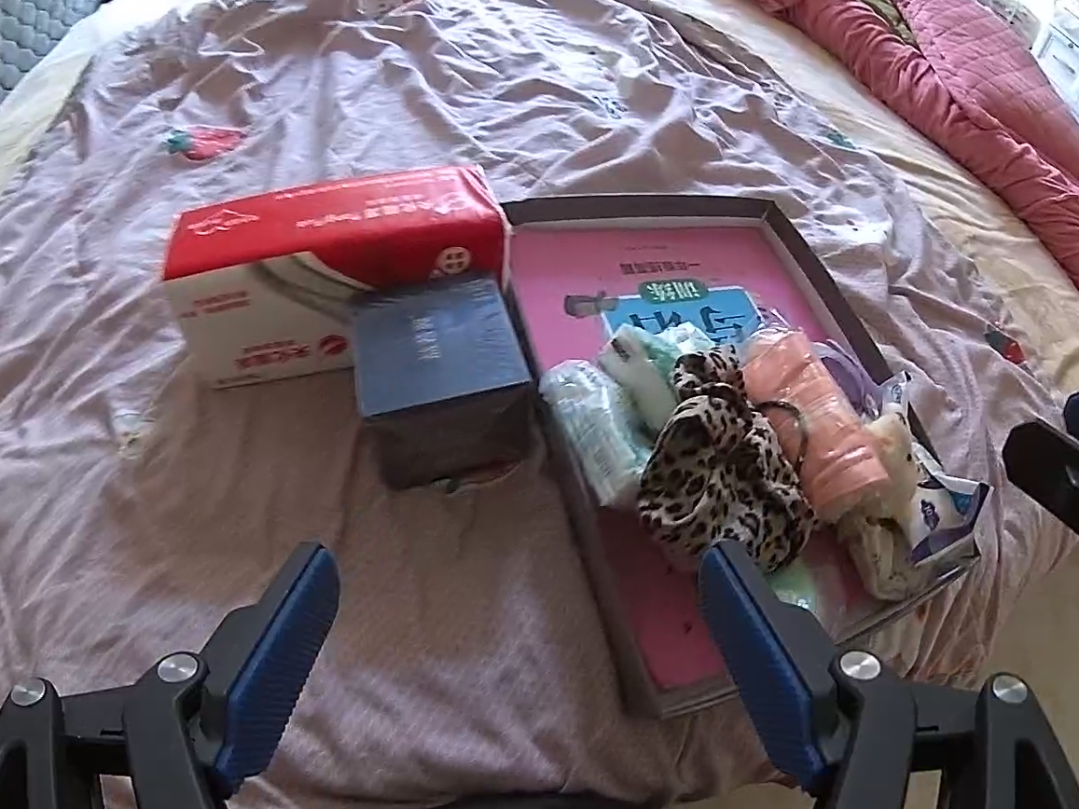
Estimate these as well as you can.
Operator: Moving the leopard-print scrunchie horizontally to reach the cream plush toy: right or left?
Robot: right
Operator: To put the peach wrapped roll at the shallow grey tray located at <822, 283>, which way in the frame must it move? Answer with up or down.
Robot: up
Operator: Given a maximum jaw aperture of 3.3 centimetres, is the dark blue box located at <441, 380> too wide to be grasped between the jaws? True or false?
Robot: True.
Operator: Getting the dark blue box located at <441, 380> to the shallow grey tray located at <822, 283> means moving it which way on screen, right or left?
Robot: right
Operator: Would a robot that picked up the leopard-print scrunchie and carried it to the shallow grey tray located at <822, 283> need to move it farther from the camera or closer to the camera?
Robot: farther
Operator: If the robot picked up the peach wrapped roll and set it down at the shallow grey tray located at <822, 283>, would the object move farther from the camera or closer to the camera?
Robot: farther
